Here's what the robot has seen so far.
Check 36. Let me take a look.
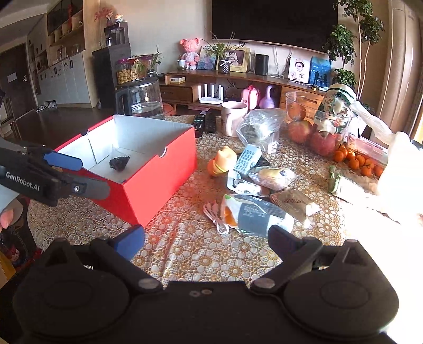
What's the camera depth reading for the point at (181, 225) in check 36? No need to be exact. About 0.34 metres
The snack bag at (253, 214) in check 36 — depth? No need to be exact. About 0.27 metres
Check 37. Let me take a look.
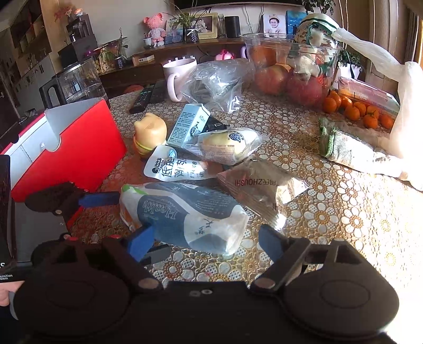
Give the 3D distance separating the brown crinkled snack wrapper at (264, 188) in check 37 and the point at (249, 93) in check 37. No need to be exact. About 0.34 metres
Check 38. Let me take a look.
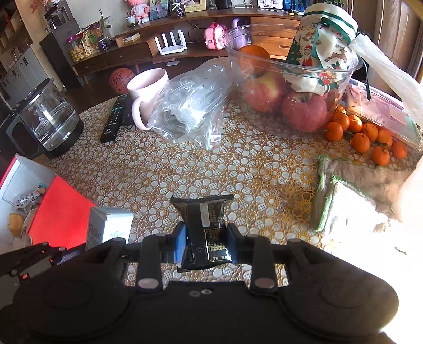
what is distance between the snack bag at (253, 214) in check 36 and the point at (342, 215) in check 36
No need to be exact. About 0.23 metres
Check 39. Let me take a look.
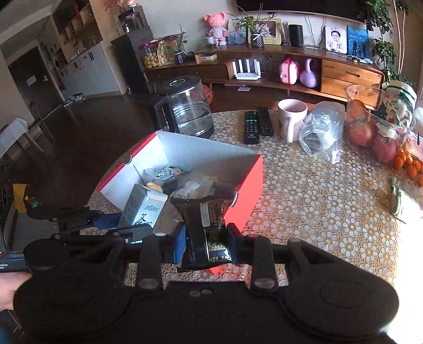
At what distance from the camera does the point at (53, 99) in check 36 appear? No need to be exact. About 3.06 metres
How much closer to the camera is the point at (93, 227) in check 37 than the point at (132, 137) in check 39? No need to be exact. 1.54 metres
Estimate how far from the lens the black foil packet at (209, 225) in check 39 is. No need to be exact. About 0.13 metres
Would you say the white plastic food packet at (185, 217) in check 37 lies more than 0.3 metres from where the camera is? No
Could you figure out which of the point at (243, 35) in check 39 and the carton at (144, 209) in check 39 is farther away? The point at (243, 35) in check 39
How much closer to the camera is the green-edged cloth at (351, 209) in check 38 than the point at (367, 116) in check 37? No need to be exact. 0.08 metres
